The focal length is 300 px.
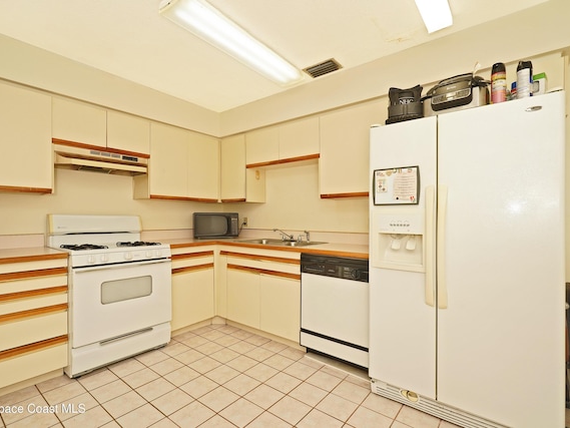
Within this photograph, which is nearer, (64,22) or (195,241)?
(64,22)

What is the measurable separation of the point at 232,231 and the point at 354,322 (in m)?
1.99

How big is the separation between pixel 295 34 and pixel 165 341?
2.85 metres

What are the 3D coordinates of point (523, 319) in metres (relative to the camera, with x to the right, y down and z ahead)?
(1.23, 0.55, 1.61)

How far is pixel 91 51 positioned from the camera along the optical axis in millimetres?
2400

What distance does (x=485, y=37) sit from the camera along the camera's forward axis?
2186mm

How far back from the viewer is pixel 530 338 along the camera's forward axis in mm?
1594

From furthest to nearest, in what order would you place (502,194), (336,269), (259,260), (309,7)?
1. (259,260)
2. (336,269)
3. (309,7)
4. (502,194)

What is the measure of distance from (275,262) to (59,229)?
1.99m

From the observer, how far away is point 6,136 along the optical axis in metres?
2.15

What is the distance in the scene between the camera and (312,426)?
177 cm

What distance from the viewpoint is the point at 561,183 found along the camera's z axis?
60.7 inches

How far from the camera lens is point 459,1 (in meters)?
1.96

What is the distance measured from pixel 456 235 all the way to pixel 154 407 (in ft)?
7.07

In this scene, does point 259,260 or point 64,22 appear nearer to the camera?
point 64,22

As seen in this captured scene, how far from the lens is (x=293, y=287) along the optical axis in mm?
2714

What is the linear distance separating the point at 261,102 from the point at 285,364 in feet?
9.03

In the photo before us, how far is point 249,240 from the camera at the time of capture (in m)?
3.75

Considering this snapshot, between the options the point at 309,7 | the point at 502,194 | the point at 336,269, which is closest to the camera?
the point at 502,194

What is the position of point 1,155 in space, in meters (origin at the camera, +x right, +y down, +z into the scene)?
(-2.13, -0.44, 2.13)

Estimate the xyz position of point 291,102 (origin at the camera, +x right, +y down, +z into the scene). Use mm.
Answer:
(59, -1204, 3226)

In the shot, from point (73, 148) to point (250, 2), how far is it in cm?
192

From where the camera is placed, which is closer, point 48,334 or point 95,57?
point 48,334
